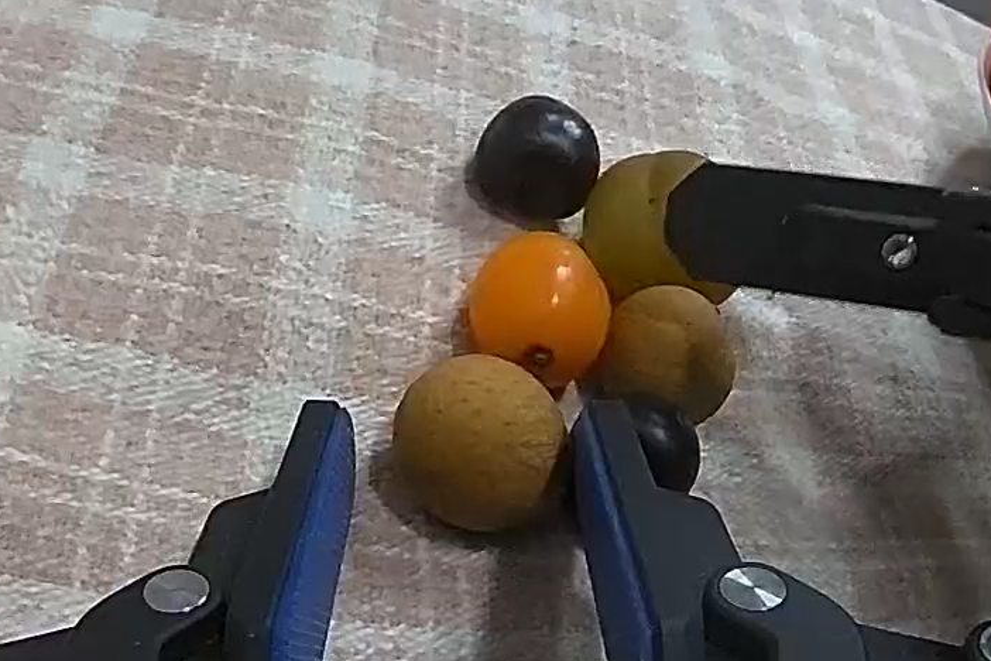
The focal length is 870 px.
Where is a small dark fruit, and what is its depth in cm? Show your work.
Position in the image: (539, 153)
Opposite edges: (509, 216), (565, 103)
Size in the image = √((565 − 509)² + (216 − 103)²) = 126 px
Actual size ≈ 2.5 cm
Depth = focal length × actual size ÷ size in the image = 870 × 2.5 ÷ 126 = 17.3 cm
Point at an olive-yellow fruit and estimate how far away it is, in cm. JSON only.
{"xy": [477, 439], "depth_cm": 11.8}
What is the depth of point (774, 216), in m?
0.129
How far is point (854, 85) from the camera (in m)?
0.264
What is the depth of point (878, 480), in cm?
16.2
